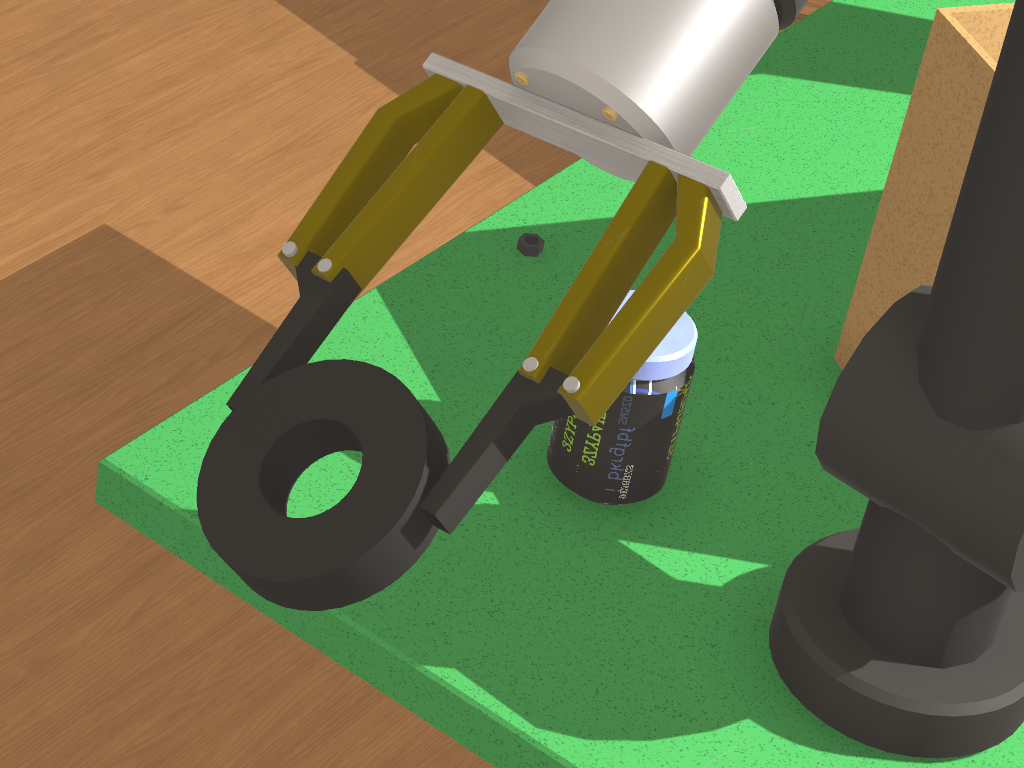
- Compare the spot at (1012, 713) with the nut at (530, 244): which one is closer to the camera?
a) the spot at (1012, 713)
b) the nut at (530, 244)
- a)
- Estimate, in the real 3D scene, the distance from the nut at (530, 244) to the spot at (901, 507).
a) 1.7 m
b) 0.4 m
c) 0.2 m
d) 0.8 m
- b)
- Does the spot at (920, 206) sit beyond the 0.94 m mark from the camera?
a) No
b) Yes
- b)
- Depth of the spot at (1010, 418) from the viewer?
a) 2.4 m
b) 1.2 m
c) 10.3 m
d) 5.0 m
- b)
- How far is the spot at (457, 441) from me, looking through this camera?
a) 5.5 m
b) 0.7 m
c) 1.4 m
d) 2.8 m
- c)
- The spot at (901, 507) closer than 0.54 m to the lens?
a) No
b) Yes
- a)
